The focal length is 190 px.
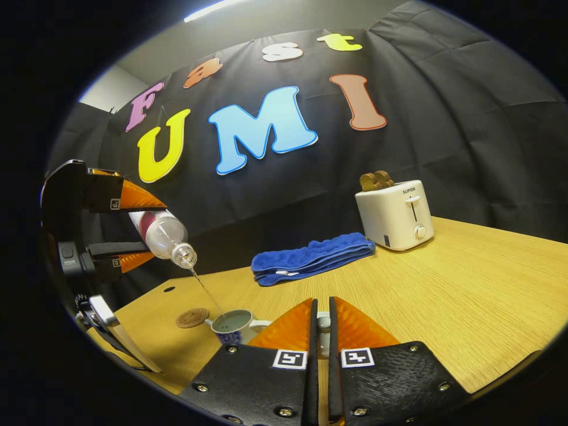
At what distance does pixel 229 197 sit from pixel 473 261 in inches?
27.40

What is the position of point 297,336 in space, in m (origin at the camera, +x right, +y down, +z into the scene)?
(0.004, 0.077, 0.083)

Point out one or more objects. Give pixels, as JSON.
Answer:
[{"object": "lid", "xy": [323, 322]}]

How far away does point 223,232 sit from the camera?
0.65m

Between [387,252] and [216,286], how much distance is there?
0.49m

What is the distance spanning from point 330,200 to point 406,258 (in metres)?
0.34

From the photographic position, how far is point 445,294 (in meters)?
0.15

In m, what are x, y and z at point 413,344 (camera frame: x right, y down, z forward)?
(0.054, 0.068, 0.049)

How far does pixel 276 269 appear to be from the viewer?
46.2cm

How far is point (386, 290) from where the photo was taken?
23.7cm

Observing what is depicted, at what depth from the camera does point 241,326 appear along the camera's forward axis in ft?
0.56

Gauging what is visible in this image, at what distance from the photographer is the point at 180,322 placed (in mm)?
285

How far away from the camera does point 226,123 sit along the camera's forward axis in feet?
2.10

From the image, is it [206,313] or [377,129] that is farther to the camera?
[377,129]

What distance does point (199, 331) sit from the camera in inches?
9.92

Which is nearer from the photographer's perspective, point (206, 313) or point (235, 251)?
point (206, 313)

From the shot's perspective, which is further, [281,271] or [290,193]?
[290,193]

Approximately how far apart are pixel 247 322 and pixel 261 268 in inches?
12.38
